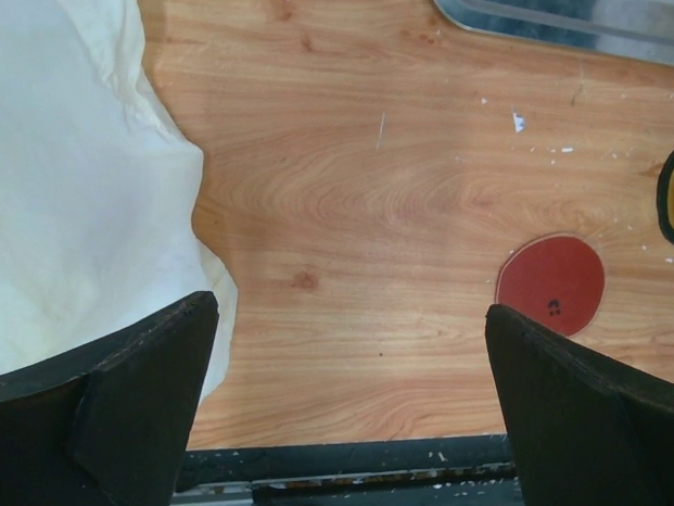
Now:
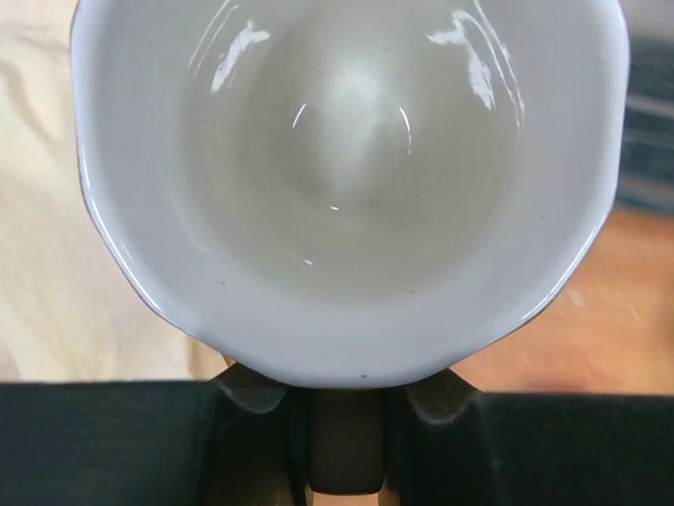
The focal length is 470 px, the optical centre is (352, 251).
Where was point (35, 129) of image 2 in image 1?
out of view
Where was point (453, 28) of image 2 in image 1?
out of view
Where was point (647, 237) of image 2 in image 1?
[618, 79]
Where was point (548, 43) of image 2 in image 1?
out of view
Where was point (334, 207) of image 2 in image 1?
out of view
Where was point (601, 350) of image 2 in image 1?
[590, 194]
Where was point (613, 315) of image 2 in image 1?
[597, 159]
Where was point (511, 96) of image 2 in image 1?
out of view
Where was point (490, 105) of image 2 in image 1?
out of view
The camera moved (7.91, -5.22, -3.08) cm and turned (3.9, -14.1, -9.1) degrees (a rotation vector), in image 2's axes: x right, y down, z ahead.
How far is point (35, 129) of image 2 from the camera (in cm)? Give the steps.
Match in image 1: out of view, so can't triangulate
Estimated depth ≈ 25.2 cm
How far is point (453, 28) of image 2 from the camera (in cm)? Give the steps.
Match in image 1: out of view, so can't triangulate
Estimated depth ≈ 10.5 cm
